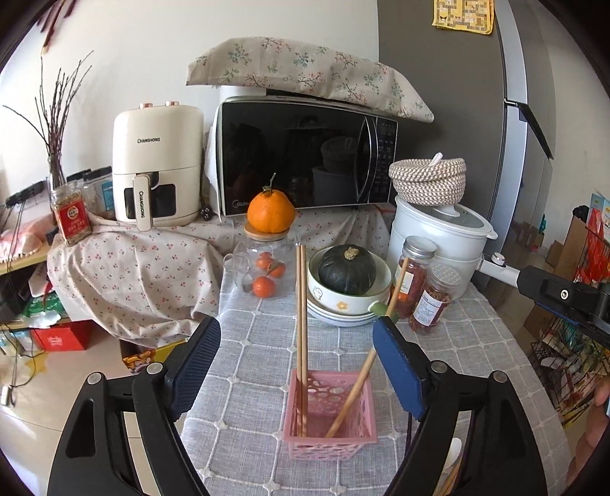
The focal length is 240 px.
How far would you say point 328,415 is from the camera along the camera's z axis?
9.66 inches

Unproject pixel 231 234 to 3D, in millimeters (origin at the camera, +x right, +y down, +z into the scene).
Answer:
(-156, -55, 527)

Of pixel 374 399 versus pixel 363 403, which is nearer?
pixel 363 403

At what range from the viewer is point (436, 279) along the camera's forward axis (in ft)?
1.057

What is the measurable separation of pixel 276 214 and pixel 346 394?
280mm

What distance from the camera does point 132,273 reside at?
0.430 meters

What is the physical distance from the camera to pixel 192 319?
0.551 m

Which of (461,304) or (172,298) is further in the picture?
(172,298)

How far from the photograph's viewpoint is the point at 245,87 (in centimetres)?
34.9

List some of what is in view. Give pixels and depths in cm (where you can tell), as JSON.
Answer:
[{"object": "white electric pot", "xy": [439, 233], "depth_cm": 37.0}, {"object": "dark green pumpkin", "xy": [347, 269], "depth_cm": 36.8}, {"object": "pink perforated basket", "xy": [331, 416]}, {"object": "grey checked tablecloth", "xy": [259, 351], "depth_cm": 33.5}, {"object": "glass jar", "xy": [267, 267]}, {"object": "microwave", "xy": [305, 157], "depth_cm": 49.3}]

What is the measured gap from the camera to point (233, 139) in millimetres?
406

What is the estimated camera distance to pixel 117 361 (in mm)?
553

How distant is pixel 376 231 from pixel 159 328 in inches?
27.35

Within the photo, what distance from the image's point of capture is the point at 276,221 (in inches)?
14.78

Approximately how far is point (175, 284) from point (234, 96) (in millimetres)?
432

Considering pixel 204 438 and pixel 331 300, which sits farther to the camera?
pixel 331 300

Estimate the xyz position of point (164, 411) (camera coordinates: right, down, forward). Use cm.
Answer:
(-4.1, 4.6, 5.1)

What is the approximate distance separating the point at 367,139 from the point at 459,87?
38.6 centimetres
